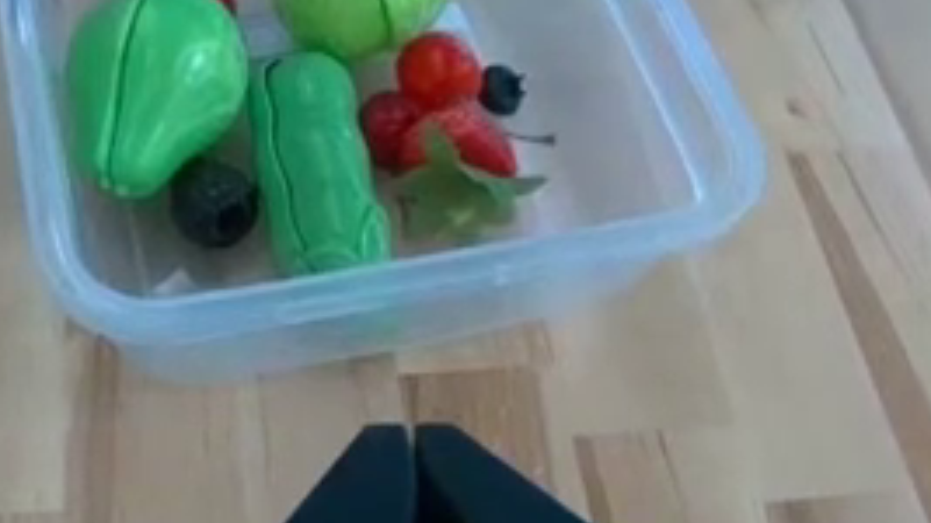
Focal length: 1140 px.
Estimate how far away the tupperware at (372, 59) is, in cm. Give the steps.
True size ≈ 17.4 cm
Opposite edges: (4, 104), (696, 21)
Size in pixels = √((696 − 4)² + (104 − 21)²) = 697 px
Depth = focal length × true size ÷ size in pixels = 1140 × 17.4 ÷ 697 = 28.5 cm
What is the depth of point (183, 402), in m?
0.299
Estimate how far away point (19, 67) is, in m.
0.267
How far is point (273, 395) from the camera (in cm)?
30.2
